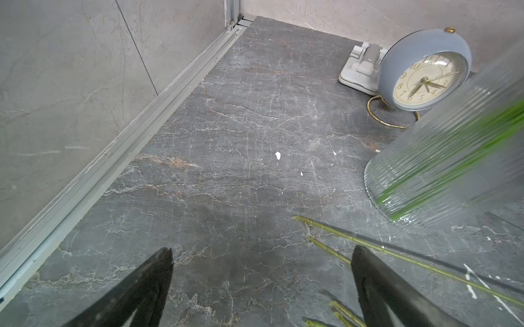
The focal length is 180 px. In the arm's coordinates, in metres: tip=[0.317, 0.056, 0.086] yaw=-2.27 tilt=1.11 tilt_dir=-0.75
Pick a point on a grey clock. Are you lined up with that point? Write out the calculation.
Grey clock: pixel (425, 71)
Where the gripper would land if lowered straight down: (254, 275)
Gap right in the picture ~ 0.195 m
Gap up in the picture ~ 0.188 m
Picture right, in the arm's axes = (cos(yaw), sin(yaw)) = (cos(-2.27), sin(-2.27)) = (-0.644, -0.765)
Picture up, in the arm's axes = (-sin(yaw), cos(yaw)) = (0.765, -0.644)
Move = gap right * picture right + gap up * picture up = 0.195 * (-0.644, -0.765) + 0.188 * (0.765, -0.644) = (0.018, -0.270) m
Goal = tip + move = (0.317, 0.056) + (0.018, -0.270) = (0.335, -0.214) m
Length of the move = sqrt(0.018**2 + (-0.270)**2) = 0.271 m
Lined up (within 0.02 m)? 0.271 >= 0.02, so no
